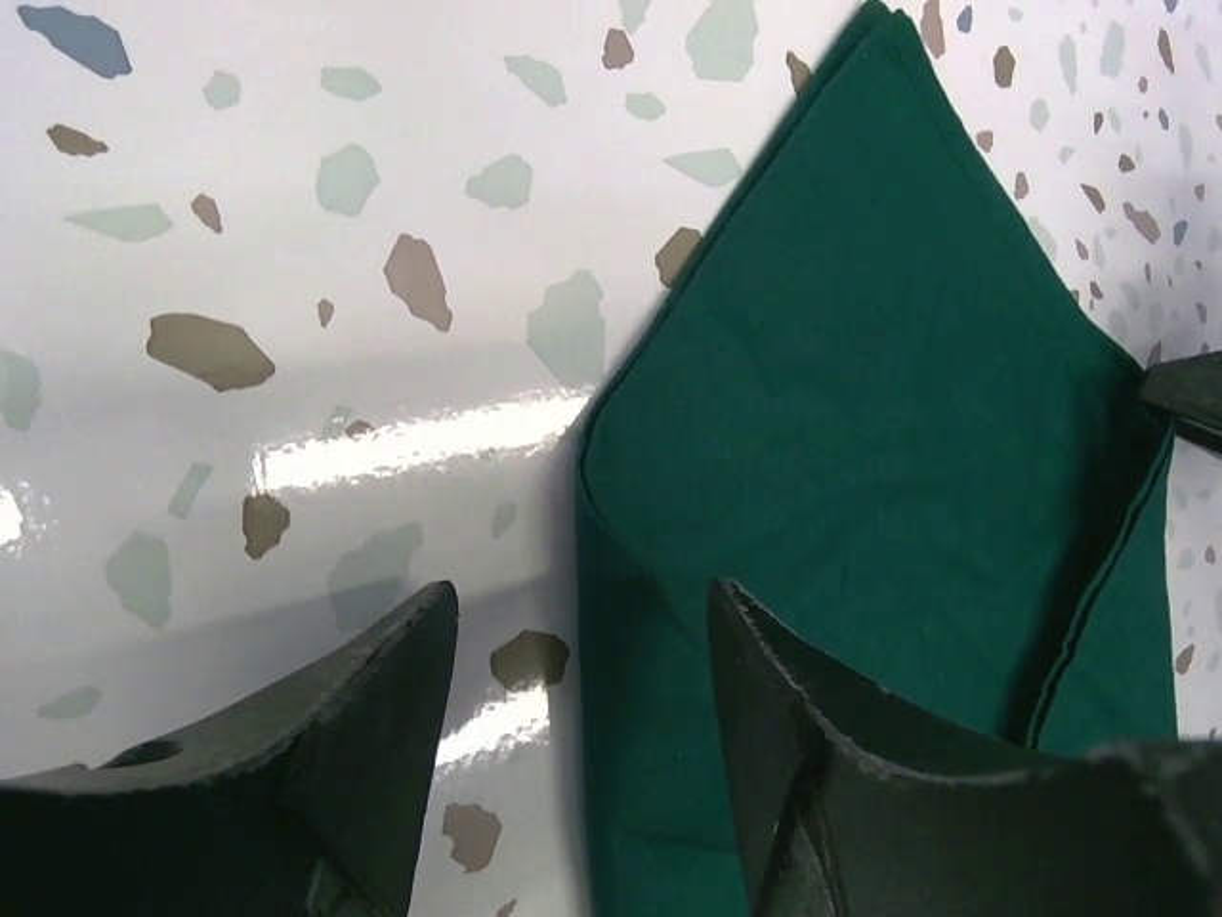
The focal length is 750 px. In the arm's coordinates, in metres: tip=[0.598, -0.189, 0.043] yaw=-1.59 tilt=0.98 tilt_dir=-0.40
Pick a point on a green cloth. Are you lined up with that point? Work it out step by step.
Green cloth: at (871, 421)
Where the gripper would land, going straight down: (533, 575)
Offset right in the image ≈ 0.107 m
Offset up in the image ≈ 0.041 m
Image right, in the arm's axes = (cos(yaw), sin(yaw)) = (cos(-1.59), sin(-1.59)) = (-0.019, -1.000)
Image up, in the arm's axes = (-sin(yaw), cos(yaw)) = (1.000, -0.019)
Move = offset right * image right + offset up * image up = 0.107 * (-0.019, -1.000) + 0.041 * (1.000, -0.019) = (0.039, -0.108) m
Target = tip + move = (0.598, -0.189) + (0.039, -0.108) = (0.637, -0.297) m
Distance to move = sqrt(0.039^2 + (-0.108)^2) = 0.115 m
Lined up (within 0.02 m)? 0.115 >= 0.02, so no
